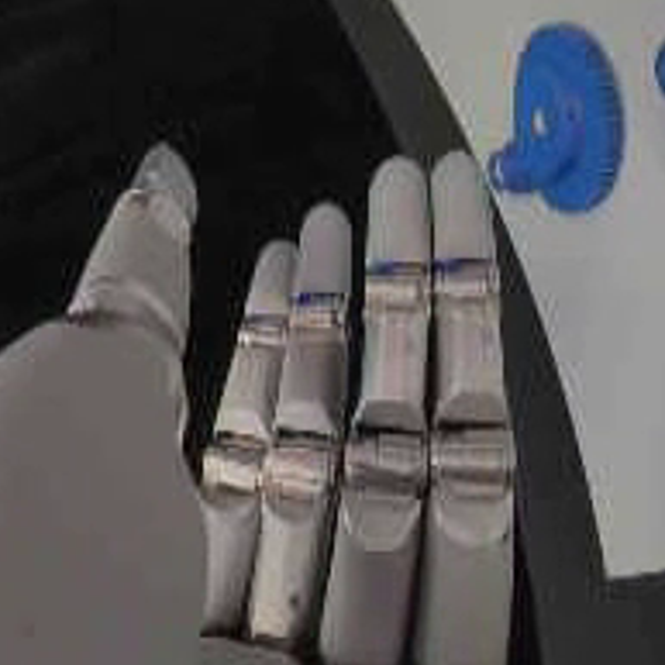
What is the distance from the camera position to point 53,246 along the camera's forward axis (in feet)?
2.321

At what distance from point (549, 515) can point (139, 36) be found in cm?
98.1

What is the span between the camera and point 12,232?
2.354 feet

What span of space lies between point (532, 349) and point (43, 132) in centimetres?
91.9

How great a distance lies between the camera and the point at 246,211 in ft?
2.385

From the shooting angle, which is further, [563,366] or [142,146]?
[142,146]

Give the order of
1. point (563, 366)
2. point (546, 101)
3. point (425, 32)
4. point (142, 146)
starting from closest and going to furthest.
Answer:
point (546, 101), point (563, 366), point (425, 32), point (142, 146)

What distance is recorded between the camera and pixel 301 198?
28.83 inches

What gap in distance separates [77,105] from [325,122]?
1.633 ft

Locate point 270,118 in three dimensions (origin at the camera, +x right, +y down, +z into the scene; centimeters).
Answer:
(-9.4, -29.4, 78.6)

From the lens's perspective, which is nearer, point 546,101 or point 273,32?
point 546,101

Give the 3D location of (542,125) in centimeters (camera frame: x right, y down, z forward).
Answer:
(8.9, -6.5, 18.6)

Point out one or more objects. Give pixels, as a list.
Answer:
- gear (559,111)

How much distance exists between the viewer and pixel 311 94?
2.636 ft

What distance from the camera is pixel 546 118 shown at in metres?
0.183

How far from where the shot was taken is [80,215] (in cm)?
72.7

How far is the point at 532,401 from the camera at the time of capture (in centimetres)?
28.9

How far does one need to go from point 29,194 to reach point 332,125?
22.42 inches
